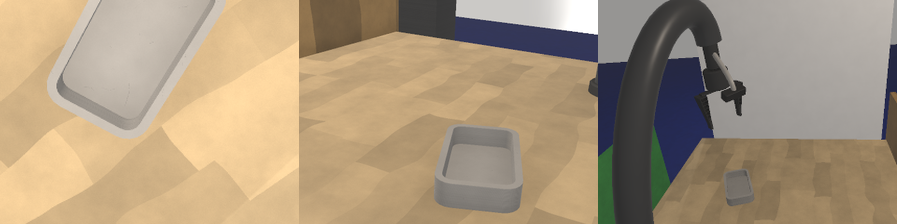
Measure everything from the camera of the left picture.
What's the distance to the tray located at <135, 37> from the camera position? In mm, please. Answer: 371 mm.
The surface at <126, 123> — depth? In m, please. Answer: 0.387 m from the camera.
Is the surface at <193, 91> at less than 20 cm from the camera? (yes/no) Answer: No.
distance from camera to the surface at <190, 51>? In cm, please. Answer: 34.9 cm from the camera.
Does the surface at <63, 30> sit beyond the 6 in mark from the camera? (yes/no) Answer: Yes.
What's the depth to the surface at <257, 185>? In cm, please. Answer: 42.4 cm from the camera.
